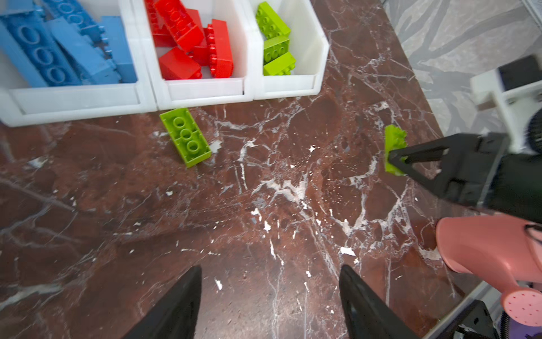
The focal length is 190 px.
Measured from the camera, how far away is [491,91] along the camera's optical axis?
194 millimetres

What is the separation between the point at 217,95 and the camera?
0.796 ft

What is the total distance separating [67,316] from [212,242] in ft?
0.433

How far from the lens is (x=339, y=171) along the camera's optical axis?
325 millimetres

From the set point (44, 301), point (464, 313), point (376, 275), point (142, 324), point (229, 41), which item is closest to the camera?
point (142, 324)

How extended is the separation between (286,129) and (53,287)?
0.307 m

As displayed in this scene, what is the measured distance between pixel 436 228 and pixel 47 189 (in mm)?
582

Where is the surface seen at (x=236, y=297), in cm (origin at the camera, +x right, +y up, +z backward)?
(-3.9, -13.9, -21.9)

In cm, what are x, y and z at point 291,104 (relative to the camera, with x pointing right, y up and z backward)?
(3.7, 10.3, -32.9)

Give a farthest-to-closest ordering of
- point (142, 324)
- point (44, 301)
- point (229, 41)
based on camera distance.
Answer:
point (229, 41) → point (44, 301) → point (142, 324)

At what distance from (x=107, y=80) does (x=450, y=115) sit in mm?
733

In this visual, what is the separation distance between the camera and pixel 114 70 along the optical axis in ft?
0.660

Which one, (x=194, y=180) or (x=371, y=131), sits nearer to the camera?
(x=194, y=180)

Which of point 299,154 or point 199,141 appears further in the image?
point 299,154

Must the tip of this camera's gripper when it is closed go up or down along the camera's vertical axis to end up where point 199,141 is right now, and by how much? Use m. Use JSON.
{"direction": "up", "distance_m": 0.083}

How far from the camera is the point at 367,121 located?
389mm

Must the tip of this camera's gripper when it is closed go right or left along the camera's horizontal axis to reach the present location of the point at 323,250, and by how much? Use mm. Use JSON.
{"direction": "right", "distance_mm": 78}

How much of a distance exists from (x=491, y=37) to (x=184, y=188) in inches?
27.60

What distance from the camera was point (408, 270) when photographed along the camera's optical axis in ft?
1.047

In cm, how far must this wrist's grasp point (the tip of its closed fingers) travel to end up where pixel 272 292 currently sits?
16.7

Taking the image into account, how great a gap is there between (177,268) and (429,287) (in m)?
0.402

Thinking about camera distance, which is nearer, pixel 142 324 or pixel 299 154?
pixel 142 324

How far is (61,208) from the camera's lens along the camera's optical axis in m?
0.187

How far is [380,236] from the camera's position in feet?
1.044

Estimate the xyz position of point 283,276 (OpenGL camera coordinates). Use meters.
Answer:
(0.018, -0.129, -0.245)

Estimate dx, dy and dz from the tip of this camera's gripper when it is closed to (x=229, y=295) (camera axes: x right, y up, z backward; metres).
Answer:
(-0.046, -0.085, -0.123)

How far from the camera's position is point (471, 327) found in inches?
12.49
